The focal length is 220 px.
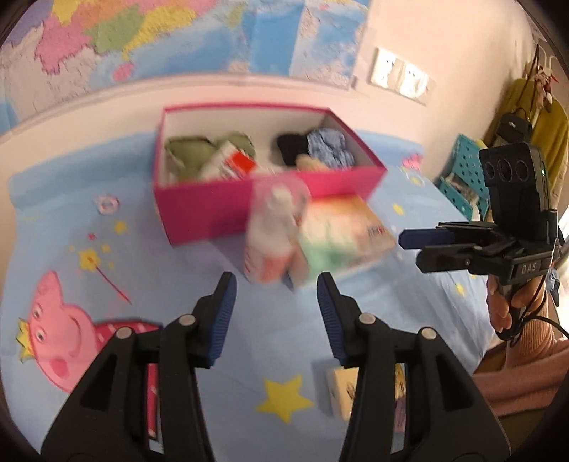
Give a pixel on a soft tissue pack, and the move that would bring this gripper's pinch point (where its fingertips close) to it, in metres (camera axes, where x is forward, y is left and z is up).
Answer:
[341, 235], offset (0.085, -0.067, 0.024)

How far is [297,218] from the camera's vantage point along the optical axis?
0.516 ft

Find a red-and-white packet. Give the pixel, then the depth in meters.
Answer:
(235, 164), 0.261 meters

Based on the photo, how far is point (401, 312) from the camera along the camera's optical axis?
22.2cm

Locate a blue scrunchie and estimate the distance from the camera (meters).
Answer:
[331,146], 0.327 meters

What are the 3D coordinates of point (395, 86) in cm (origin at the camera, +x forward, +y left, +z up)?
(37.0, -27.4, 31.4)

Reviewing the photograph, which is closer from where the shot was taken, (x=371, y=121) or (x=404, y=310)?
(x=404, y=310)

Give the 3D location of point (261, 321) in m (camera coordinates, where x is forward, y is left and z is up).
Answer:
(0.198, 0.013, -0.095)

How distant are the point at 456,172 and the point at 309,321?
0.892m

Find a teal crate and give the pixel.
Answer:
[462,174]

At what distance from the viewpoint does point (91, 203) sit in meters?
0.250

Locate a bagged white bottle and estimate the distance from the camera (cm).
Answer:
[274,231], 16.9 cm

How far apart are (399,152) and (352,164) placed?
31.0 cm

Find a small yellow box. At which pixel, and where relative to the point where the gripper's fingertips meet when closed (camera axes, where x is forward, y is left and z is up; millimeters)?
[343, 391], offset (8, -58, -107)

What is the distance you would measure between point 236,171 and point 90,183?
0.269 metres

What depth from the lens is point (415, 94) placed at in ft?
1.304

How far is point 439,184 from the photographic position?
2.443ft

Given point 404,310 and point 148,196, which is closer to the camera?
point 404,310

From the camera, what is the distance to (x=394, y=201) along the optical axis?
378 millimetres

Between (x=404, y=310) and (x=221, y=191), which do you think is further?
(x=404, y=310)

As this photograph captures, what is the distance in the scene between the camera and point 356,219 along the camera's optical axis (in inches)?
9.34

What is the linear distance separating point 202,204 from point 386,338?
18.5 cm

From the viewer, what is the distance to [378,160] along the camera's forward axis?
0.898 ft
